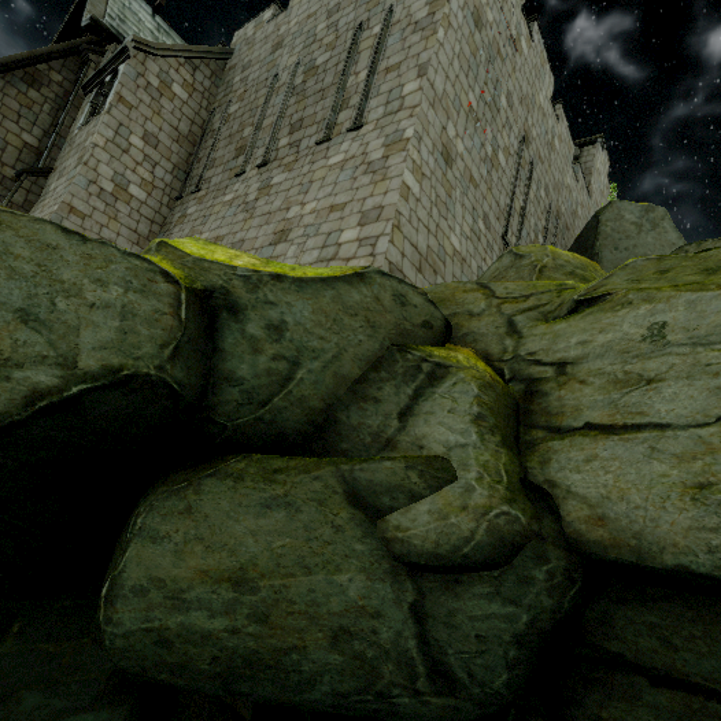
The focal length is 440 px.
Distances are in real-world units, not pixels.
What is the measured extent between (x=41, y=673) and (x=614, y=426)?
657cm

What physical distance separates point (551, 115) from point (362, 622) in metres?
17.4

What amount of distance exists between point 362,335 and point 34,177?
16155mm

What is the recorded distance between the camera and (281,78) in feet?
43.4

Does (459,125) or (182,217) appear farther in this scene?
(182,217)

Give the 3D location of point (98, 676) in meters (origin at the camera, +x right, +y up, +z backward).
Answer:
(-3.30, -3.99, -5.34)

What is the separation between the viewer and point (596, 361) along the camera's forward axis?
144 inches

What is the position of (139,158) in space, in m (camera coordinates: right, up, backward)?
(-6.83, 6.20, -13.99)

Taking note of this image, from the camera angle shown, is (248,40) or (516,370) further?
(248,40)

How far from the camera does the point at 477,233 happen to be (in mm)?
10783

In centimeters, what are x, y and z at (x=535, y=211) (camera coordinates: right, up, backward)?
(573, 481, -1457)

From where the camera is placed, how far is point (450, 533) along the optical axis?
314 centimetres

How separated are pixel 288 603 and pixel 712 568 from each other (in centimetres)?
260

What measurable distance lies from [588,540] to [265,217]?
939 centimetres

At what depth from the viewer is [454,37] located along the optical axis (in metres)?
9.97

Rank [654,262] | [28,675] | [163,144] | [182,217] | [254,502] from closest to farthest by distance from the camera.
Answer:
[254,502] < [654,262] < [28,675] < [182,217] < [163,144]

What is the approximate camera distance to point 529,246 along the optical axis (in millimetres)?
6306

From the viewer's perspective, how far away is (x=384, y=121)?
9.46 meters

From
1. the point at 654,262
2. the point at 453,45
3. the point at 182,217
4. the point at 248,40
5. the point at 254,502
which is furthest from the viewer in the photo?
the point at 248,40

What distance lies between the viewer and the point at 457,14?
1003 centimetres

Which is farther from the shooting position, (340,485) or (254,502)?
(340,485)

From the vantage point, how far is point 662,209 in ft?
50.2

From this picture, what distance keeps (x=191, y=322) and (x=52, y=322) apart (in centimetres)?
86
